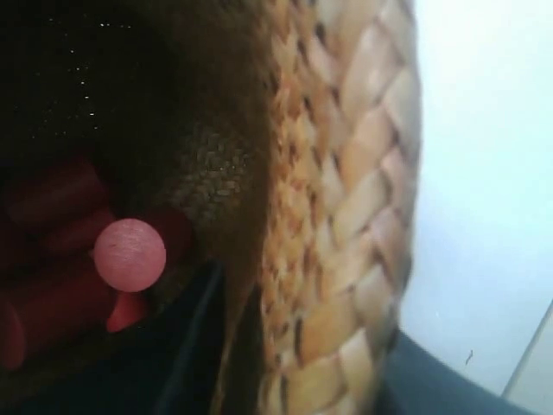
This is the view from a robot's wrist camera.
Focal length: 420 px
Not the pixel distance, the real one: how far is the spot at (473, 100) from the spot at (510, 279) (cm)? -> roughly 16.2 cm
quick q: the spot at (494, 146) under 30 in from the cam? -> yes
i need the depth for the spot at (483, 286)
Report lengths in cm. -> roughly 37.8 cm
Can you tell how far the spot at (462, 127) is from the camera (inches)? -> roughly 14.4 in
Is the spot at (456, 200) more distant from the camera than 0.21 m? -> yes
